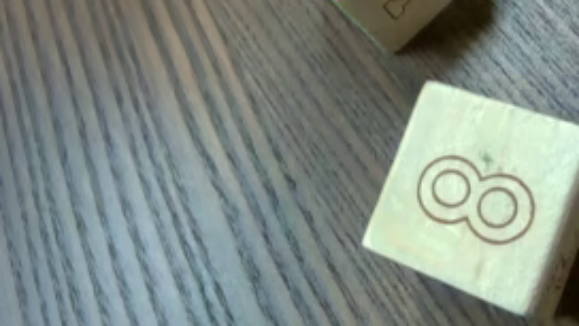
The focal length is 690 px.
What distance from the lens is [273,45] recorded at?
0.17 metres

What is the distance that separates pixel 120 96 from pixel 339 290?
3.19 inches

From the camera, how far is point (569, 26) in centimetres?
13.3

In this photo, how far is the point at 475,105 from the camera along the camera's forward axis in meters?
0.11

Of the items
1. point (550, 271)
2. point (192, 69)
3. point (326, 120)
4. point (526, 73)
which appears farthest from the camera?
point (192, 69)

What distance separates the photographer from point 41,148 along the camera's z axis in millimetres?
196

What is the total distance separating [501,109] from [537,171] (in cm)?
1.1

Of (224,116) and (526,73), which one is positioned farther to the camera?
(224,116)

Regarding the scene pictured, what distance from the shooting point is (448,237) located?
106 millimetres

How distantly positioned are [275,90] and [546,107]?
0.206 feet

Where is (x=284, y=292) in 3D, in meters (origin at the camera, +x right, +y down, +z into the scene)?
(-0.001, 0.028, 0.152)

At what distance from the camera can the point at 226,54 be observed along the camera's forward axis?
17.3cm

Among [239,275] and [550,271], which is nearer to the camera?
[550,271]

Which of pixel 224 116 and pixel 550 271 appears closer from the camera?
pixel 550 271

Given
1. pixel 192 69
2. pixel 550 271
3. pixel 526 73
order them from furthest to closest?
1. pixel 192 69
2. pixel 526 73
3. pixel 550 271

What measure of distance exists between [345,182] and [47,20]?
4.31 inches

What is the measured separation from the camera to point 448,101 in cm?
11.1

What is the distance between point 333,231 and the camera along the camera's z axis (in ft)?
0.49

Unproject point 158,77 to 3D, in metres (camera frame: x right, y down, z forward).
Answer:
(-0.033, -0.022, 0.182)

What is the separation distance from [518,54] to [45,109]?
0.13 meters

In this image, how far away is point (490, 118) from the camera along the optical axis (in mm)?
107

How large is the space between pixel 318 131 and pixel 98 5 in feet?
0.27

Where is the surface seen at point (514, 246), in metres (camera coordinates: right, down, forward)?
(0.034, 0.012, 0.101)
